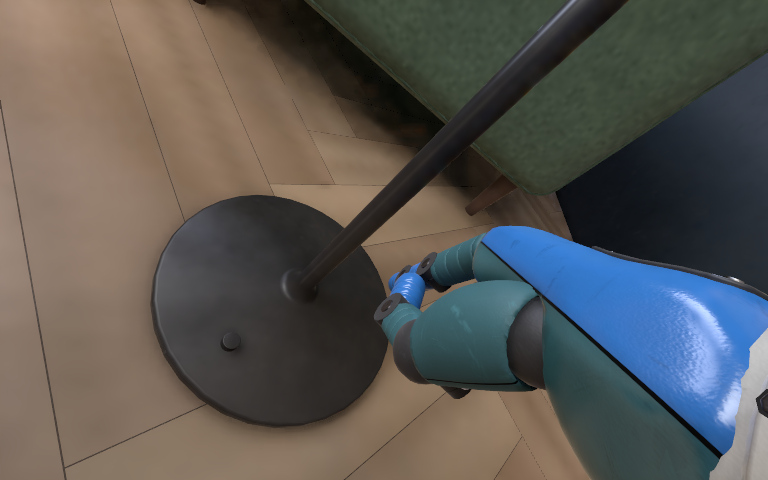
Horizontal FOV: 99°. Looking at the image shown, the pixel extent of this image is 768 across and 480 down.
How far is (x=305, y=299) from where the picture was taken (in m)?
0.37

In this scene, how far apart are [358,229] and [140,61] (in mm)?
406

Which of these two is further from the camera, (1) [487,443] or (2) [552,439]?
(2) [552,439]

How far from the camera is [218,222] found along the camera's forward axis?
14.51 inches

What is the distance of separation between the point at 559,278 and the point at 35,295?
0.36m

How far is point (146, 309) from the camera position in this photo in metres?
0.30

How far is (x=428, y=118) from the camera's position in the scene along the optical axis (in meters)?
0.98

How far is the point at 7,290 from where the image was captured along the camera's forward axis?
24.8 centimetres

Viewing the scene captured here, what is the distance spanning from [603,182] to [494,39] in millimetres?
1025

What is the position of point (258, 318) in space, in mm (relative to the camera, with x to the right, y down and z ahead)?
(-128, 80, 334)

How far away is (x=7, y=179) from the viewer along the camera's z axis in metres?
0.28

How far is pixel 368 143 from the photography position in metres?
0.69

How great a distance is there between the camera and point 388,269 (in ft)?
1.71

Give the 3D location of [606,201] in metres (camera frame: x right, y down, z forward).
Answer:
(0.817, -0.141, 1.208)

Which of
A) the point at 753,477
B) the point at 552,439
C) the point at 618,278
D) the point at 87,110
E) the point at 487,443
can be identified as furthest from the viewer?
the point at 552,439

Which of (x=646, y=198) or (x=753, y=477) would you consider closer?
(x=753, y=477)

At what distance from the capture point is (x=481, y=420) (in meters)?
0.47

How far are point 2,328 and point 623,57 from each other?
2.503ft

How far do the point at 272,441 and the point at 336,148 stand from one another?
468 millimetres

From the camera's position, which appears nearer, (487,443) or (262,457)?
(262,457)

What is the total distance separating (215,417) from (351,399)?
13.3cm

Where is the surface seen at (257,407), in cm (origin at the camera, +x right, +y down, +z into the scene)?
(-11.4, 15.1, 29.7)

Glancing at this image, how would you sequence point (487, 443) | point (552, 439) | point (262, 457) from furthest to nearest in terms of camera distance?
point (552, 439), point (487, 443), point (262, 457)
